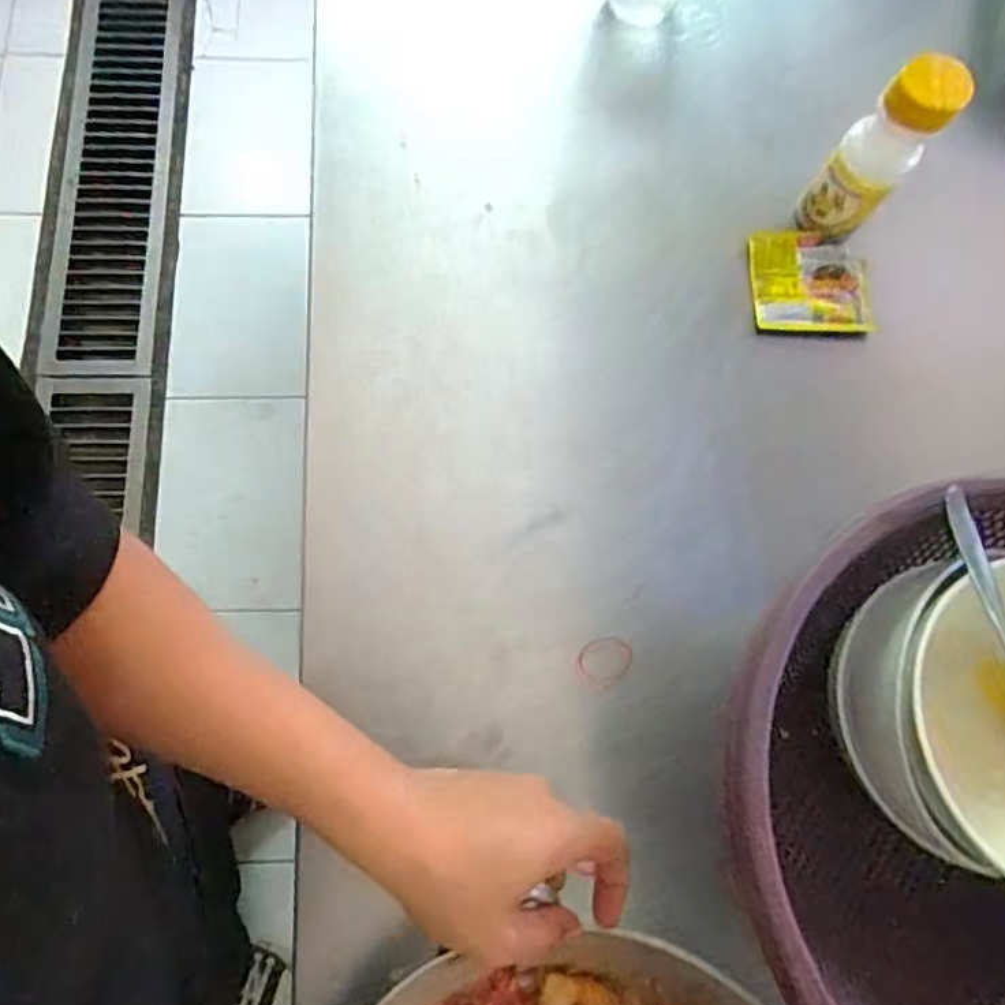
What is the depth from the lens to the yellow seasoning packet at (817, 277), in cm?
55.8
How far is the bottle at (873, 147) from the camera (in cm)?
51.1
